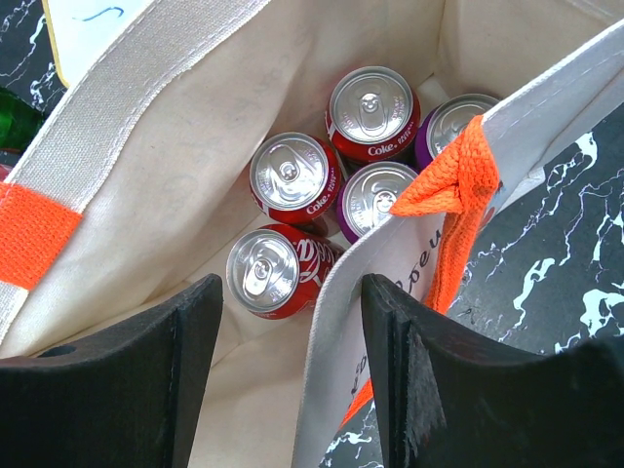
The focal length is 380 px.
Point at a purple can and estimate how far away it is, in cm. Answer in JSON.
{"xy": [371, 190], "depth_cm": 24.5}
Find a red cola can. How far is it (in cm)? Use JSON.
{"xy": [278, 267], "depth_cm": 24.8}
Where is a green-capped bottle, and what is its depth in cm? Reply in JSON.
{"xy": [22, 121], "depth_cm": 41.7}
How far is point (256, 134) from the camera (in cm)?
22.5
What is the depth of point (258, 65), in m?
0.18
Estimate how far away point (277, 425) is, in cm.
21.6
